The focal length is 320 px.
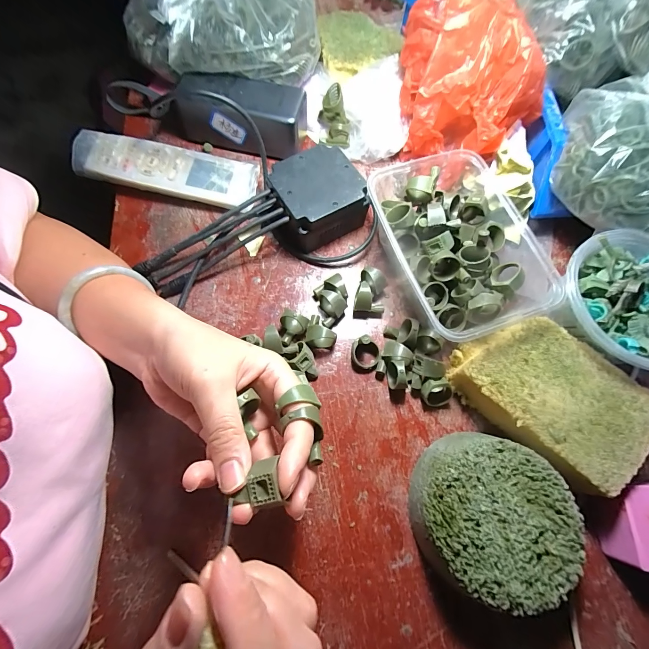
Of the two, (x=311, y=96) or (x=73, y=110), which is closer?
(x=311, y=96)

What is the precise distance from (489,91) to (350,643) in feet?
1.467

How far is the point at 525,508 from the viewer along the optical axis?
8.41 inches

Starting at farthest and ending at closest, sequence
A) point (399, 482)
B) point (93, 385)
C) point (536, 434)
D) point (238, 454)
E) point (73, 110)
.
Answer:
point (73, 110) > point (399, 482) > point (536, 434) > point (93, 385) > point (238, 454)

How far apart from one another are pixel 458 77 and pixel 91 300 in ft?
1.144

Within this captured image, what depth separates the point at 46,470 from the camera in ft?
0.583

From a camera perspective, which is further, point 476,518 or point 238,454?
point 476,518

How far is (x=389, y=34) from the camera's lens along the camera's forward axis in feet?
1.229

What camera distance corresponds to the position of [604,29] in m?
0.274

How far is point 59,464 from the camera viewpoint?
0.184m

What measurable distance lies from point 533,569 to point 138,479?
28.6 cm

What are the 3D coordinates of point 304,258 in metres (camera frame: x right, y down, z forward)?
(-0.020, -0.066, 0.321)

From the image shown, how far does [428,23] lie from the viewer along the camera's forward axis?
29.3 cm

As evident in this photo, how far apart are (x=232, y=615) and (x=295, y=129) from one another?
36.9 cm

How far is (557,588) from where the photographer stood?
20.0 cm

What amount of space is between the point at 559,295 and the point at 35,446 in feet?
1.178

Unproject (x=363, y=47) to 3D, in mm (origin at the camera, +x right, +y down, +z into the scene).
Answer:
(45, -316, 365)

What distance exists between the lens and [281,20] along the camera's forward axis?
0.987ft

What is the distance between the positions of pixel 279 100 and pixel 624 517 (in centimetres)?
46.1

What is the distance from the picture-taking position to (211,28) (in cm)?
30.1

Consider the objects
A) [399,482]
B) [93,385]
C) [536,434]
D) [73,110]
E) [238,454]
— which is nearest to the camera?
[238,454]

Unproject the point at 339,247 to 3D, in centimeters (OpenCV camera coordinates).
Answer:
(1.5, -7.9, 32.8)
